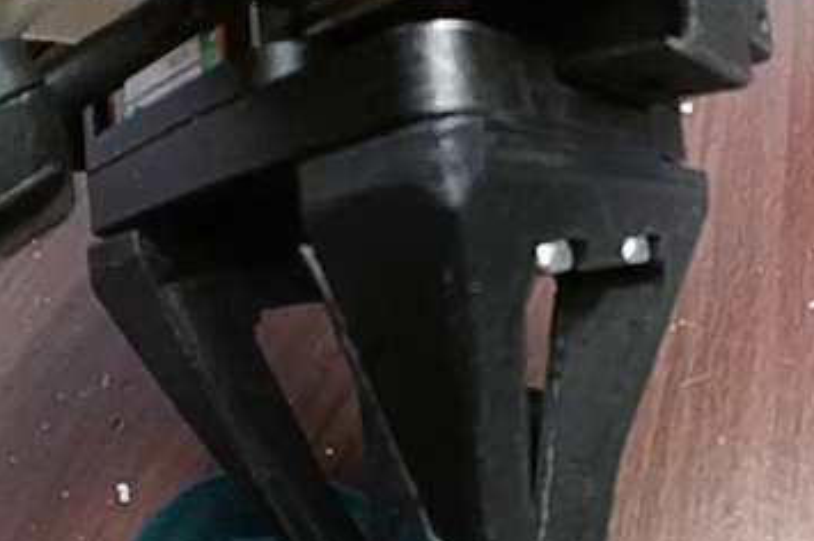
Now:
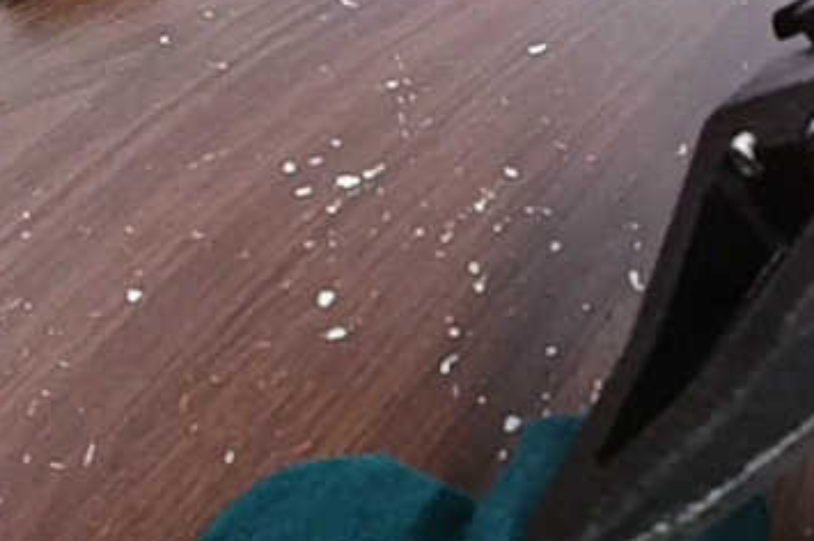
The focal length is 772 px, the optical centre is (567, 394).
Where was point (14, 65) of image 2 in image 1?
hidden
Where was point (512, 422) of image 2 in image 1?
hidden
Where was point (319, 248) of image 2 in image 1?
hidden
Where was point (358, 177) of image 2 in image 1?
hidden
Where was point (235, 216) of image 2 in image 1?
hidden
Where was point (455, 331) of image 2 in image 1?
hidden
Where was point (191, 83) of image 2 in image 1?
hidden
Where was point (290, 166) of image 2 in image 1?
hidden
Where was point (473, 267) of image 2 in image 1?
hidden
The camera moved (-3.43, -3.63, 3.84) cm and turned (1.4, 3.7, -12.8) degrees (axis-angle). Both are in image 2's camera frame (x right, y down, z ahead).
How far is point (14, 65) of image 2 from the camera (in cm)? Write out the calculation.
Match in image 1: hidden, so can't triangulate
Estimated depth ≈ 17.4 cm
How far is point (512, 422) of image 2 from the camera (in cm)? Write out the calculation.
Match in image 1: hidden, so can't triangulate
Estimated depth ≈ 15.2 cm
